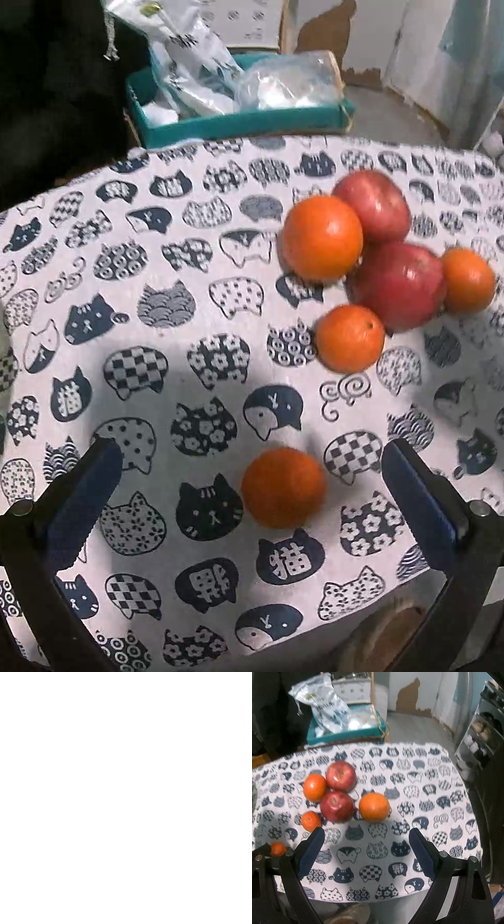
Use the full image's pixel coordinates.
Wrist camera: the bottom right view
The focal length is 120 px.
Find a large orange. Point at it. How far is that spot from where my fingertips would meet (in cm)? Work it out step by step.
Where the fingertips would meet: pixel (367, 830), depth: about 12.9 cm
Large orange: pixel (374, 806), depth: about 22.4 cm
Forward = object depth - fingertip depth = 22.4 - 12.9 = 9.5 cm
Right of the fingertips: about 1.4 cm
Down from the fingertips: about -1.8 cm
Distance = sqrt(forward^2 + right^2 + down^2) = sqrt(9.5^2 + 1.4^2 + (-1.8)^2) = 9.8 cm
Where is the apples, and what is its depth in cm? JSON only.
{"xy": [336, 806], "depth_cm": 21.8}
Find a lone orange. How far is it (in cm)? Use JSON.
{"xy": [277, 849], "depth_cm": 17.9}
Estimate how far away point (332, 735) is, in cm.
43.0
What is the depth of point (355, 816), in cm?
26.5
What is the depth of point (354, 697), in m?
0.517
